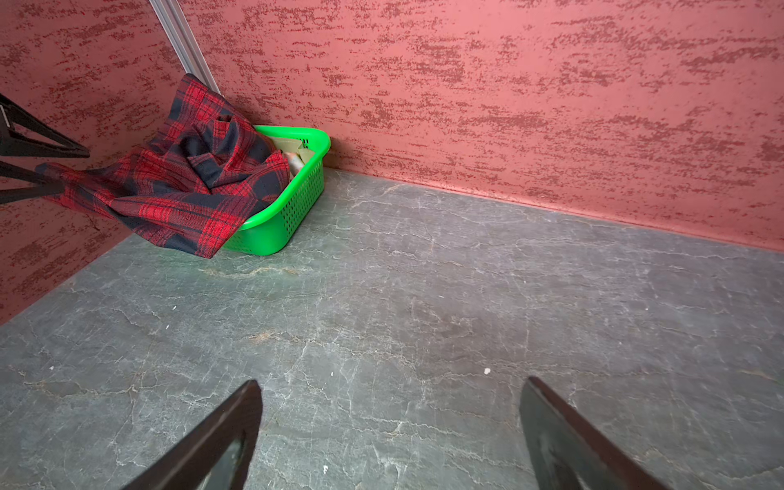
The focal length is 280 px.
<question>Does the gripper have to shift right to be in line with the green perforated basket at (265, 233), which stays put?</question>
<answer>no</answer>
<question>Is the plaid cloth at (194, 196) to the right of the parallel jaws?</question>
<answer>no</answer>
